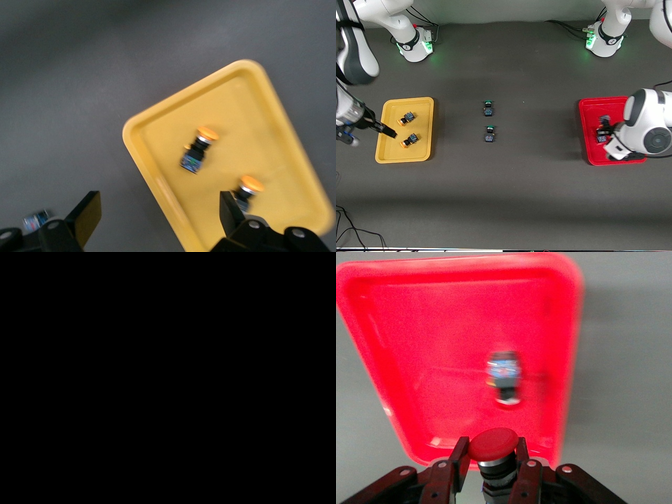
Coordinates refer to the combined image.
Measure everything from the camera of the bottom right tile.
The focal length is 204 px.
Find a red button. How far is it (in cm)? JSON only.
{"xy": [492, 444], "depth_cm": 14.3}
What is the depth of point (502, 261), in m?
0.198
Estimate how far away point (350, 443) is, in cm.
41.0
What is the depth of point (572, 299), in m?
0.203
